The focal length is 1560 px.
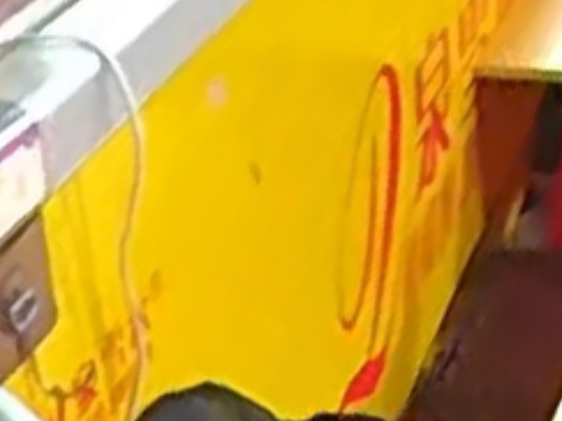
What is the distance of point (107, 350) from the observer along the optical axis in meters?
0.774

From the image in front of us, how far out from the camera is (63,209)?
28.03 inches

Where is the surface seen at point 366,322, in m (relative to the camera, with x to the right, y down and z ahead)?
(0.072, 0.094, 1.313)

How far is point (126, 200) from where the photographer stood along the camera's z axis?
73.4 cm

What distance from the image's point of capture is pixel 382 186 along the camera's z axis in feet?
4.286

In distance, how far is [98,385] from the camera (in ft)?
2.550

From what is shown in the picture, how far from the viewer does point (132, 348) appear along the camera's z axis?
78.6cm

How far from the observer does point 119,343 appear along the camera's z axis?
2.557 feet

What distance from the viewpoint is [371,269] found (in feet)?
4.201

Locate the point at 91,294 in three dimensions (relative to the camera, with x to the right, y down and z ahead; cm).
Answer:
(-9.1, 4.0, 75.3)

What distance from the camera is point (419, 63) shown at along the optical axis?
1513 mm
